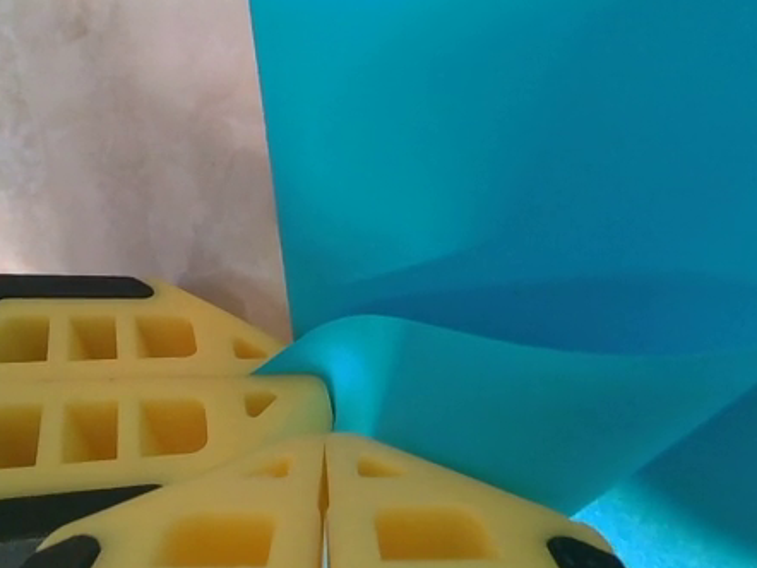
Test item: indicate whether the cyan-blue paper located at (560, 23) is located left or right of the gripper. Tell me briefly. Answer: Looks like right.
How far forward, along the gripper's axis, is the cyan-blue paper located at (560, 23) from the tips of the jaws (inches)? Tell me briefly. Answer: Still 0.7 inches.
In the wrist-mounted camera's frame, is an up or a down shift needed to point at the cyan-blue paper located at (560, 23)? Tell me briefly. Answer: Up, in the camera frame.
